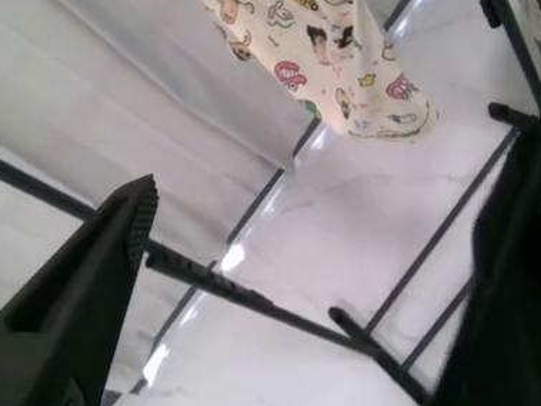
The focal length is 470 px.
### Please compute the straight-line distance between the spot at pixel [474, 107] and the spot at pixel [170, 315]. Report lengths in m. Roughly is fine. Number only.
1.3

### How far is the spot at pixel [170, 315] from me, looking through this camera? Report lengths in m. Roughly is fine. Number only.
1.7

### please estimate depth for the spot at pixel [277, 298]
Report lengths in m. Roughly is fine. Number only.
1.5

### What's the camera depth reading for the spot at pixel [261, 335]? Report lengths in m. Roughly is fine. Number only.
1.5

### what is distance of the spot at pixel [478, 60] to the camera
Report lengths in m. Roughly is fine. Number only.
1.4

### Need the closer of the spot at pixel [474, 107] and the spot at pixel [360, 70] to the camera.
spot at pixel [360, 70]

